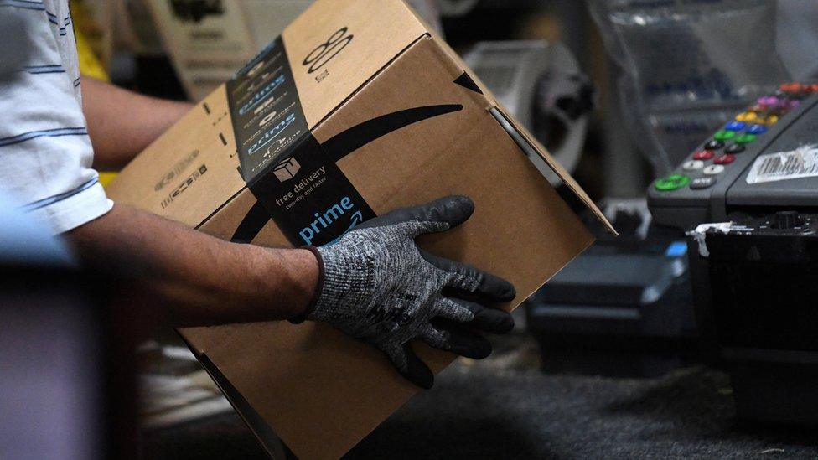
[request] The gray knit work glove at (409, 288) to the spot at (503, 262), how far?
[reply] 0.10m.
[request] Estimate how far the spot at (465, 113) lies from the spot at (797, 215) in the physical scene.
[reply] 0.32m.
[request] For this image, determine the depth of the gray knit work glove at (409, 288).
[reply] 1.29m.
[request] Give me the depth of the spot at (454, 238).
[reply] 1.32m.
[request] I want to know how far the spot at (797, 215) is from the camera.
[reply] 1.25m.
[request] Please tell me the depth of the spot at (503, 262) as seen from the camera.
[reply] 1.33m.
